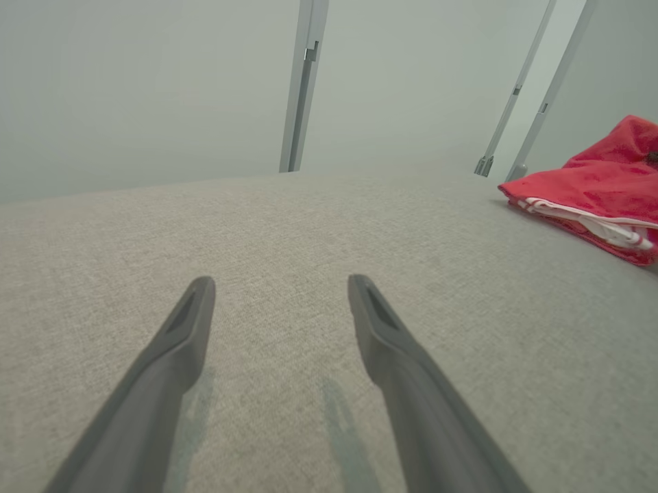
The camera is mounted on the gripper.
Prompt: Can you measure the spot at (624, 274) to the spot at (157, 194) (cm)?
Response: Roughly 38.3 cm.

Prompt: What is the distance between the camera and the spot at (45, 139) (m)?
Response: The depth is 0.436 m.

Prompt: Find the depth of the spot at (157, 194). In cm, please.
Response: The camera is 25.1 cm from the spot at (157, 194).

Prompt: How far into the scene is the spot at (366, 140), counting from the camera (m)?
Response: Approximately 0.910 m.

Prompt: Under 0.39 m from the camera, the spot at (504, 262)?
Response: yes

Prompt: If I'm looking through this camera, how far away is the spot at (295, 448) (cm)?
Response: The depth is 10.2 cm.

